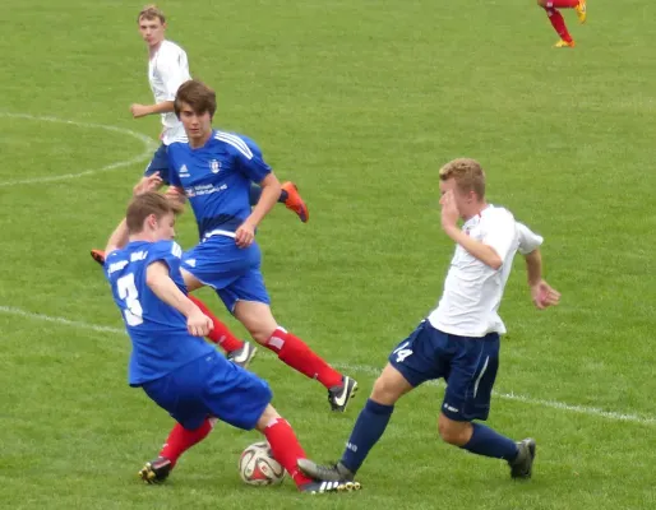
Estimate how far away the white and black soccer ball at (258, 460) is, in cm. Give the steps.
Edges: (238, 470), (285, 471)
Physical size ≈ 25.8 cm
Size in the image = √((285 - 238)² + (471 - 470)²) = 47 px
Focal length ≈ 3010 px
Depth = focal length · physical size / size in the image = 3010 · 25.8 / 47 = 1652.3 cm
